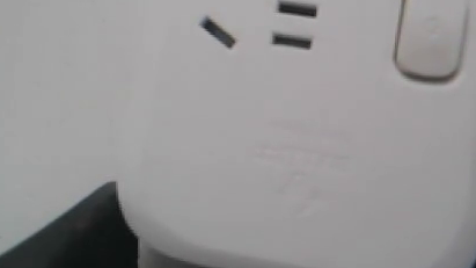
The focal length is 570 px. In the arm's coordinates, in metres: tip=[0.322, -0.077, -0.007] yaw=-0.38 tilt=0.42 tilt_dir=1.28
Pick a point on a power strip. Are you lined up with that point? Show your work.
Power strip: at (313, 131)
Where the gripper would land: (307, 244)
Offset right in the picture ≈ 0.002 m
Offset up in the picture ≈ 0.024 m
Picture right, in the arm's axes = (cos(yaw), sin(yaw)) = (cos(-0.38), sin(-0.38)) = (0.929, -0.371)
Picture up, in the arm's axes = (-sin(yaw), cos(yaw)) = (0.371, 0.929)
Move = offset right · picture right + offset up · picture up = 0.002 · (0.929, -0.371) + 0.024 · (0.371, 0.929) = (0.011, 0.022) m
Target = tip + move = (0.322, -0.077) + (0.011, 0.022) = (0.333, -0.055) m
Length of the move = √(0.011² + 0.022²) = 0.025 m
Lined up (within 0.02 m)? 0.025 ≥ 0.02, so no
